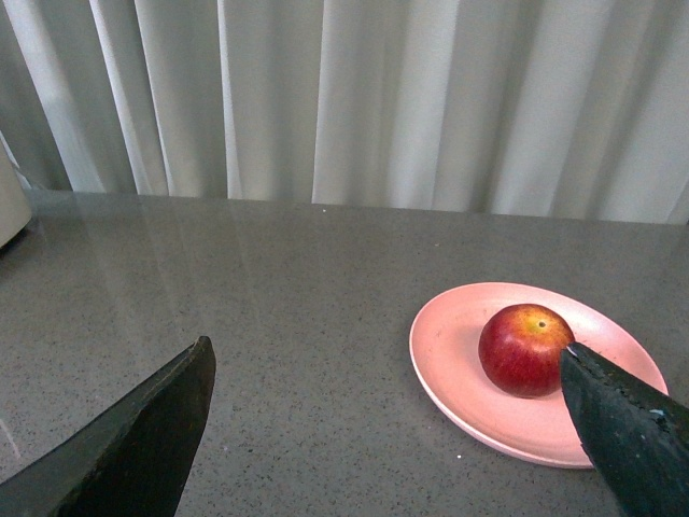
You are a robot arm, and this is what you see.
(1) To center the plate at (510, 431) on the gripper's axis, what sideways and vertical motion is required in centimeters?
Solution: 13.1 centimetres to the right and 22.8 centimetres down
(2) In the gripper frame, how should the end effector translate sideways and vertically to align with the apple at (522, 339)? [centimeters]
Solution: 13.9 centimetres to the right and 16.1 centimetres down
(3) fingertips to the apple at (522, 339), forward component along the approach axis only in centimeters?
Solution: 19.8 centimetres
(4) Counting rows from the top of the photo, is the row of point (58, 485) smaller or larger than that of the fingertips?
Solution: larger
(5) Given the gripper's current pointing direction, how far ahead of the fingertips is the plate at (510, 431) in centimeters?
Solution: 16.1 centimetres
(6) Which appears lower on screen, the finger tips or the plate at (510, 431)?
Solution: the plate at (510, 431)
